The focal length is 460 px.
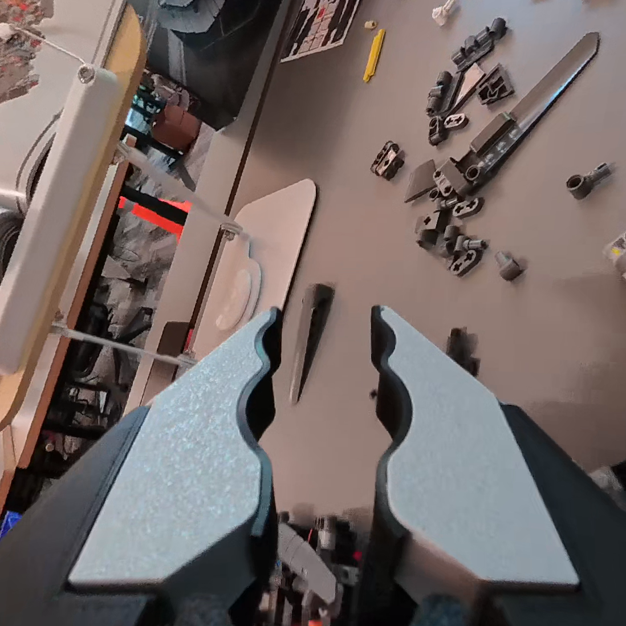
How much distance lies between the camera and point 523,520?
66 millimetres

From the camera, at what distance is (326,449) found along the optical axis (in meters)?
0.274

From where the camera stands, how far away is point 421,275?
26.3 centimetres

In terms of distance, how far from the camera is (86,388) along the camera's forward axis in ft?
13.427

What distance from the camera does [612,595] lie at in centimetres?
5.6

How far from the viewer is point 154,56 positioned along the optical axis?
1.986ft

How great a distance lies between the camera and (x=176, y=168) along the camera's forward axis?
453.9 centimetres

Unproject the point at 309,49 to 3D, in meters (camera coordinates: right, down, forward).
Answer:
(-0.002, -0.274, 0.524)

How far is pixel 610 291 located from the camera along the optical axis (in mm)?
175

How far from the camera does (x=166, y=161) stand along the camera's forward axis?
4.833 meters

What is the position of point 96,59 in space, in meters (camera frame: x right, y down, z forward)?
(-0.148, -0.171, 0.344)

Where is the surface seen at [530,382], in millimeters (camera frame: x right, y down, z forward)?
(91, 31, 186)
